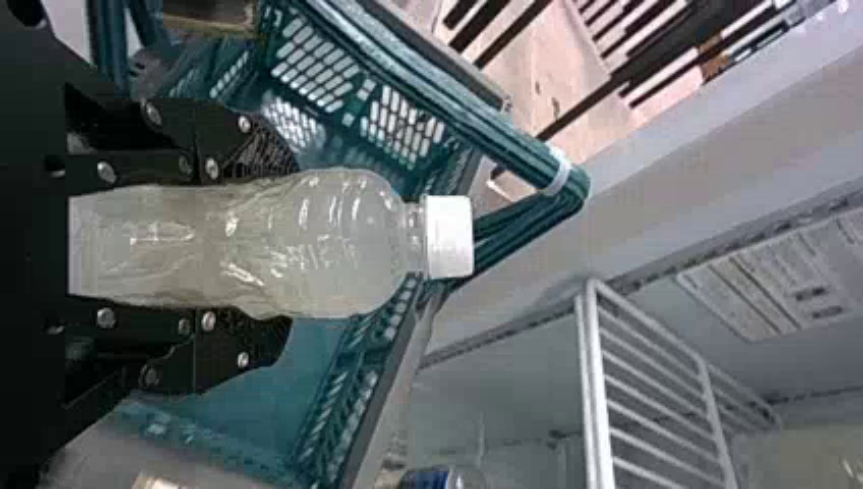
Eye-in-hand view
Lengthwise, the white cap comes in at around 3.0cm.
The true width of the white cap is 1.7cm.
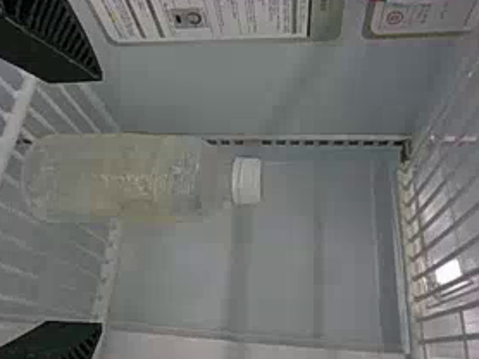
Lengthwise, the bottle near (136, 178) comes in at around 15.6cm.
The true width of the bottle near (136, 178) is 5.5cm.
